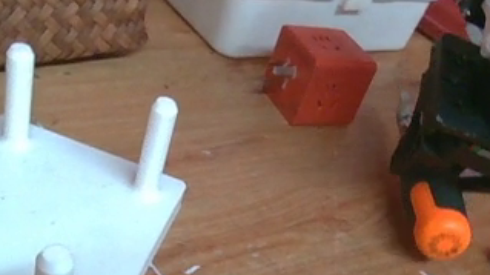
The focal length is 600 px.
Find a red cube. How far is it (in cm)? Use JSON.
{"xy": [318, 72], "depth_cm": 44.3}
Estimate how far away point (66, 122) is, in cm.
39.5
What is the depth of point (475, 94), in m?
0.333
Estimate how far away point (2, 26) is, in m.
0.382
